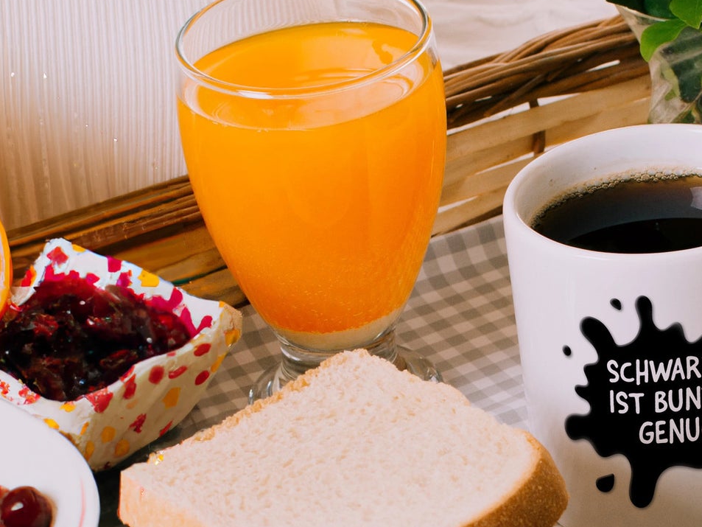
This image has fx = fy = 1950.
Looking at this photo, what's the depth of the slice of white bread at (348, 491)? 521 mm
